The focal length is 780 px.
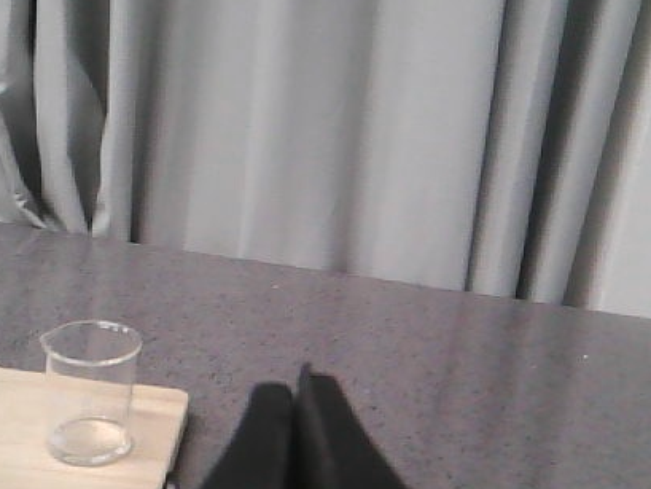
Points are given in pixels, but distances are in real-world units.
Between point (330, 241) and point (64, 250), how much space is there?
0.859 ft

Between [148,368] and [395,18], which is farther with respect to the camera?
[395,18]

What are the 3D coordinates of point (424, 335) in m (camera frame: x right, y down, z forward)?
(0.084, 0.078, 0.672)

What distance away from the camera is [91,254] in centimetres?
74.5

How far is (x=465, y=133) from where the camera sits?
743 millimetres

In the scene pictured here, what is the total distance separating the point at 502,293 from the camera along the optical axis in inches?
31.43

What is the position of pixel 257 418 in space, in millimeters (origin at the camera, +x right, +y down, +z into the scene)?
(-9, 22, 100)

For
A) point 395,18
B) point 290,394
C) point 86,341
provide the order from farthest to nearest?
point 395,18
point 86,341
point 290,394

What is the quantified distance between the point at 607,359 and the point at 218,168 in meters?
0.406

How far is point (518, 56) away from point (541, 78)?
30 millimetres

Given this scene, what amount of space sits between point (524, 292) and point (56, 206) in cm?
48.7

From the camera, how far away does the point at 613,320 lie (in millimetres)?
771

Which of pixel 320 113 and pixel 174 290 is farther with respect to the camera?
pixel 320 113

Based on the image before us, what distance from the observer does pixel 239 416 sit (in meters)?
0.504

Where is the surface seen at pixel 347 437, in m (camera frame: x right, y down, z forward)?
(0.003, 0.023, 0.096)

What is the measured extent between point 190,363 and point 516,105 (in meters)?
0.393

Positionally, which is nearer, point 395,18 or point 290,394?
point 290,394

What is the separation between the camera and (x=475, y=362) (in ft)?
2.091

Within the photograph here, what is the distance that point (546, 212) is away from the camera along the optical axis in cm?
78.4

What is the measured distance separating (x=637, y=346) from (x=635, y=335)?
28 mm

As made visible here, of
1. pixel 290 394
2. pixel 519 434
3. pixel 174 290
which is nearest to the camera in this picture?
pixel 290 394

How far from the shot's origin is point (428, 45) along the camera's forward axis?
2.391 feet

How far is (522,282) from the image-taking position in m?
0.814
